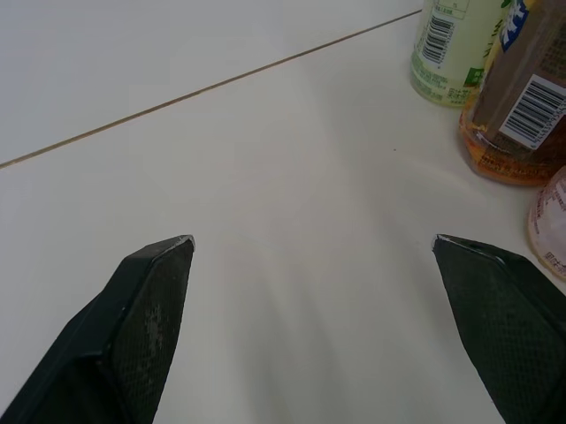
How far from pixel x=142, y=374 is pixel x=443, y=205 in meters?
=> 0.170 m
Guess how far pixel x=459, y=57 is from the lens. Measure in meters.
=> 0.190 m
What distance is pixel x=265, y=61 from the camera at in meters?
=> 0.261 m
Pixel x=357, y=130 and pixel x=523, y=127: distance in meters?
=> 0.090 m
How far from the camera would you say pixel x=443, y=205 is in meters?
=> 0.187 m
